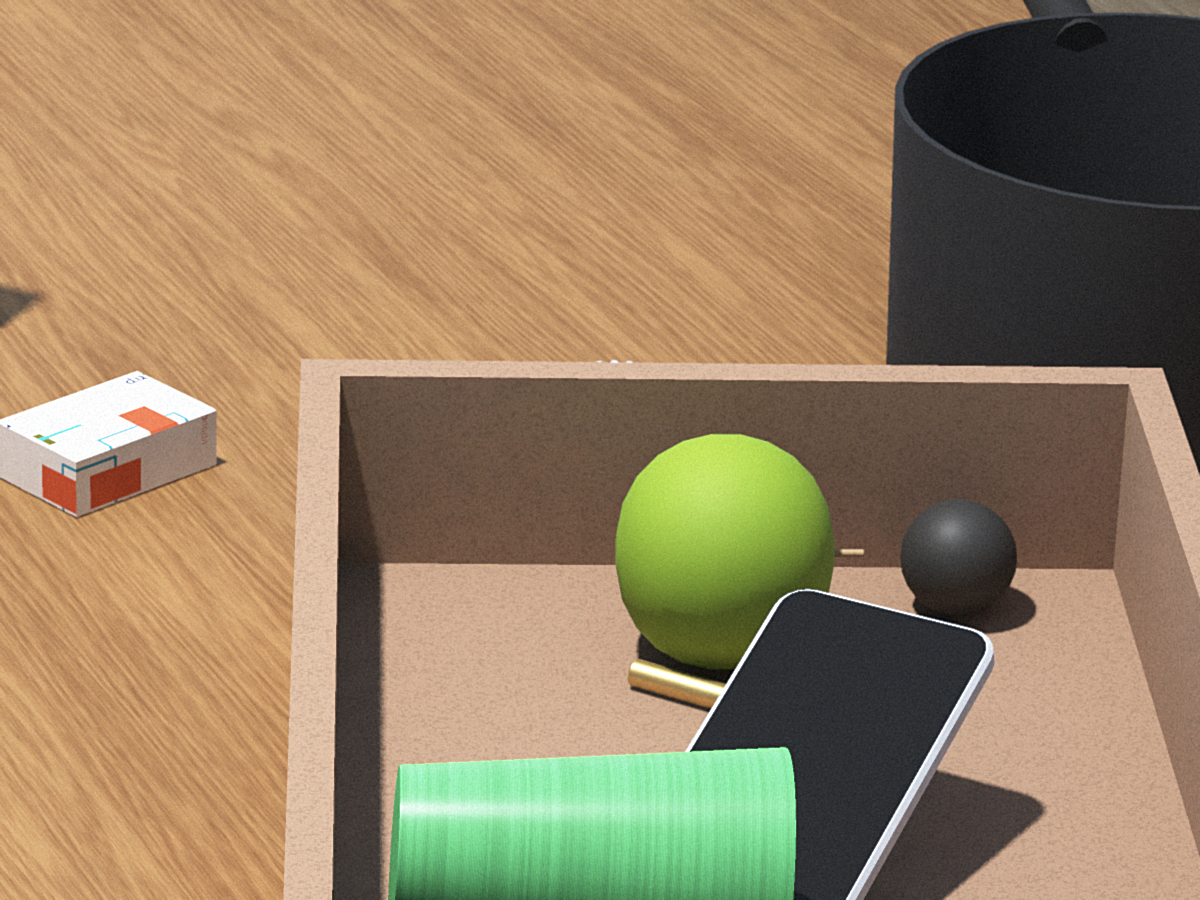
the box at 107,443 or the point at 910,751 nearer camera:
the point at 910,751
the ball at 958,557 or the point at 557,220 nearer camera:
the ball at 958,557
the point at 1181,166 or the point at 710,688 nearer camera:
the point at 710,688
